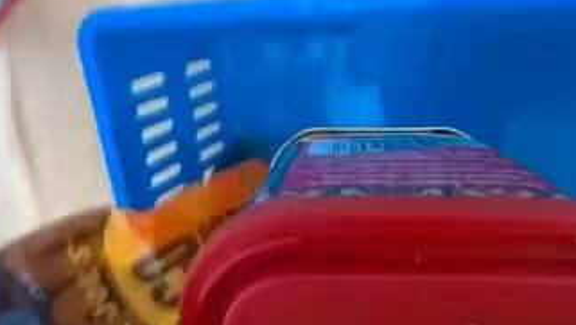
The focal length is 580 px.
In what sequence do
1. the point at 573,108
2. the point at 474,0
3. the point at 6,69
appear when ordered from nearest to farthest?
the point at 474,0
the point at 573,108
the point at 6,69

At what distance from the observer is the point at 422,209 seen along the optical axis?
53 mm

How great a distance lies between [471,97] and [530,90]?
1.8cm

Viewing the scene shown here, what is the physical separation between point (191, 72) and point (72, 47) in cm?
6.1

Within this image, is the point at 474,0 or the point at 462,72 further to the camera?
the point at 462,72

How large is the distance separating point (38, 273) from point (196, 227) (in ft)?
0.13

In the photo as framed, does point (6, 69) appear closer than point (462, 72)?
No

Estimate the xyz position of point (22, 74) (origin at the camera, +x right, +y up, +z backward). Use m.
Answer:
(-0.102, 0.033, -0.236)

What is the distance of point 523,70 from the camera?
0.586 feet

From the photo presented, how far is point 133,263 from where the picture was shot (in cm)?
14.5

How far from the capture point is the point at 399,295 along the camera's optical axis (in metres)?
0.05

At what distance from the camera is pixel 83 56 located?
156mm

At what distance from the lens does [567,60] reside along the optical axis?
0.569ft

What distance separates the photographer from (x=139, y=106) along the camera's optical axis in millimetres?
171

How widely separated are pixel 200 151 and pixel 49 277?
0.07 meters

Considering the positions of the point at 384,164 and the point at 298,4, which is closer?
the point at 384,164

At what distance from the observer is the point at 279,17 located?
139 millimetres

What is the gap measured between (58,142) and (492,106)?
168 millimetres

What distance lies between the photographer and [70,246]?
141 millimetres

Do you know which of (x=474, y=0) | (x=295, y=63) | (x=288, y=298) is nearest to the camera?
(x=288, y=298)

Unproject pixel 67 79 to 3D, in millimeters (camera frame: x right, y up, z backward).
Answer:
(-83, 30, -231)

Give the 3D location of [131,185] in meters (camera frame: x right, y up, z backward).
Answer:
(-0.044, -0.007, -0.168)

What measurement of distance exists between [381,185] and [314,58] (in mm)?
138
